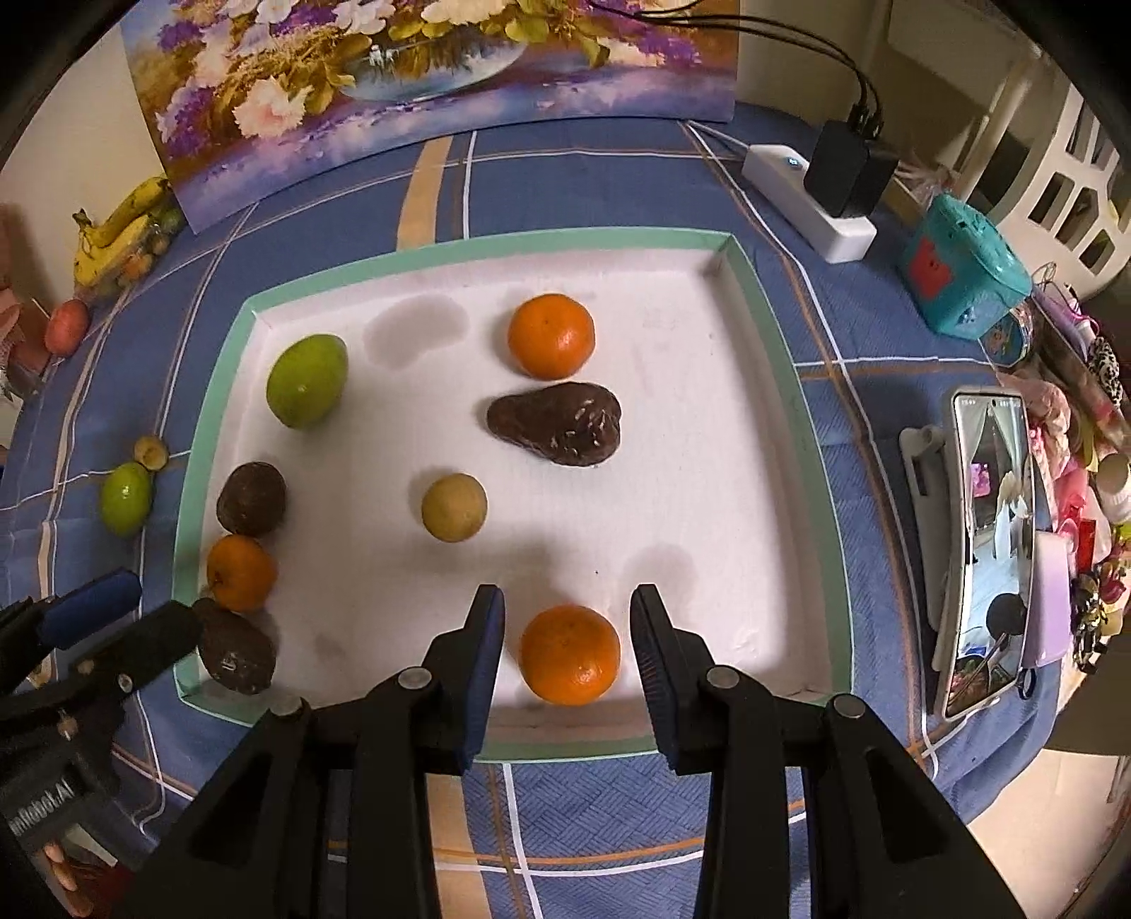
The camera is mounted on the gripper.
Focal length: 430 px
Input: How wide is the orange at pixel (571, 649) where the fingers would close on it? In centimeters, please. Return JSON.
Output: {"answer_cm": 3.4}
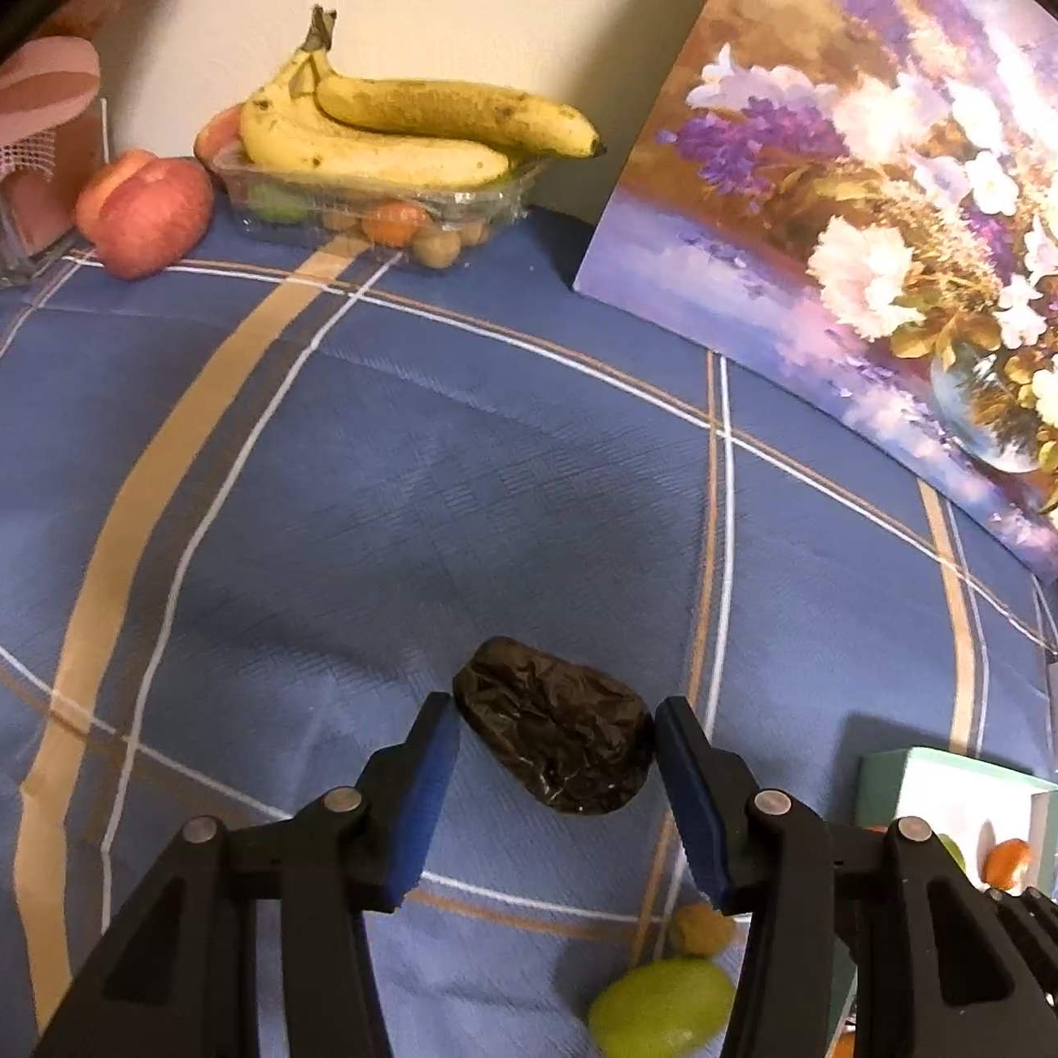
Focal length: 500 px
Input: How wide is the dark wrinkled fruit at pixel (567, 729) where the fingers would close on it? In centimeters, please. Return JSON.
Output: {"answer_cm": 3.2}
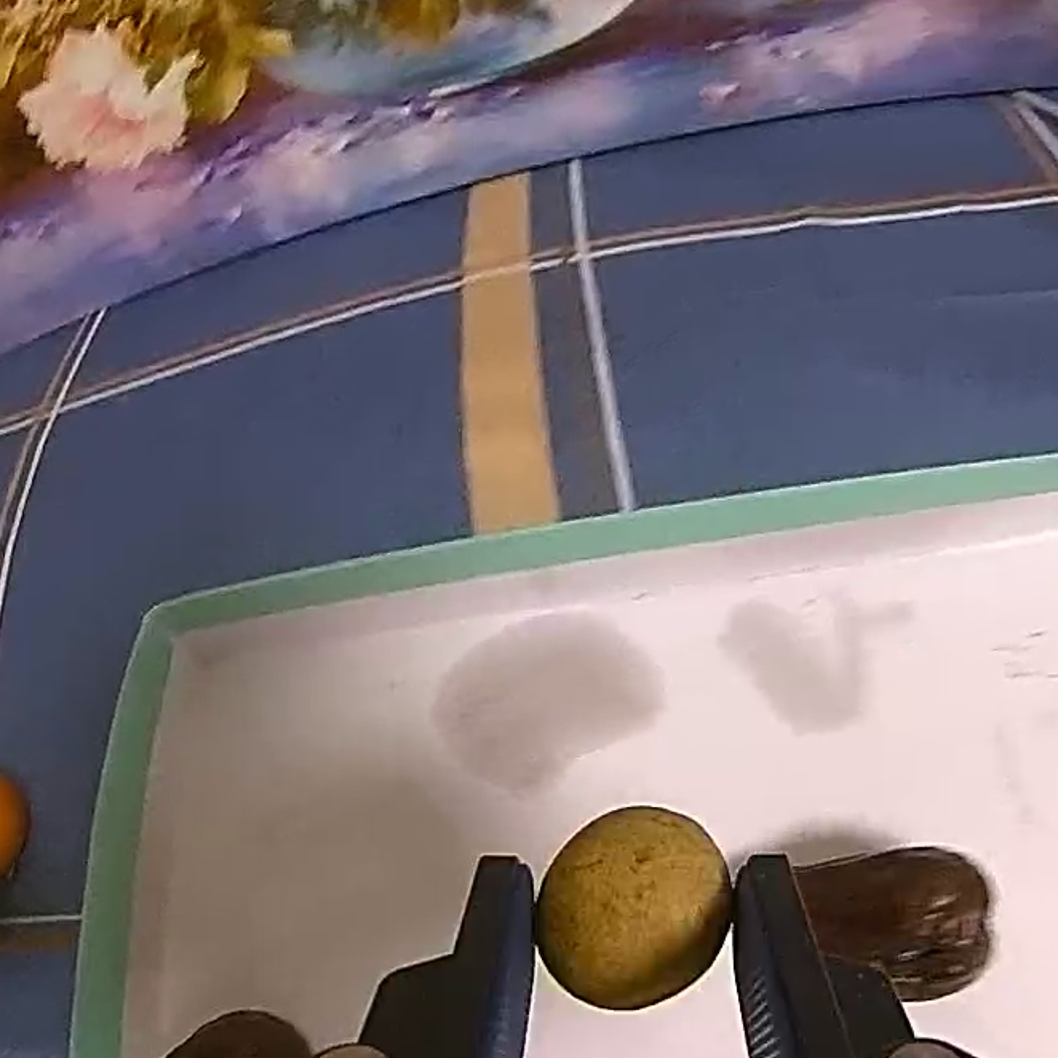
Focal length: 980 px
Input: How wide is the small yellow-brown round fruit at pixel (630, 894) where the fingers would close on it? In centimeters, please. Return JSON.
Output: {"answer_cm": 2.5}
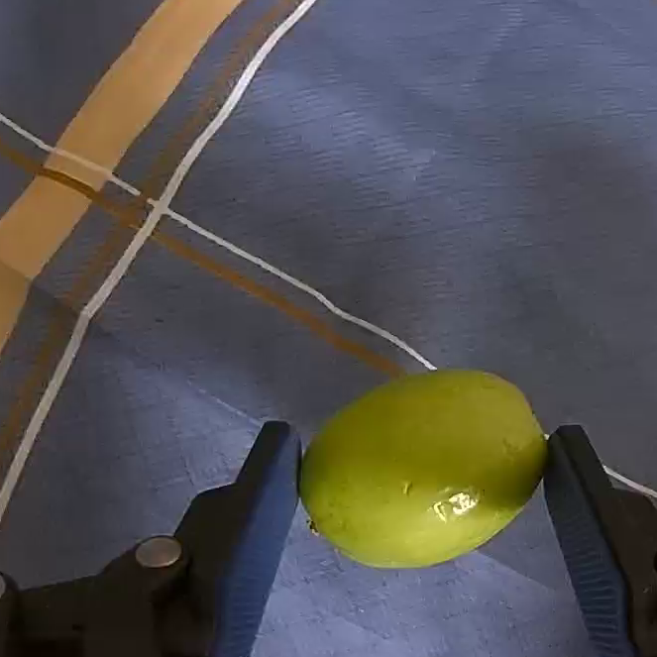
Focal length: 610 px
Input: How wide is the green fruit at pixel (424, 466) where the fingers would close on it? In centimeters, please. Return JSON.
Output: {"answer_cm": 5.0}
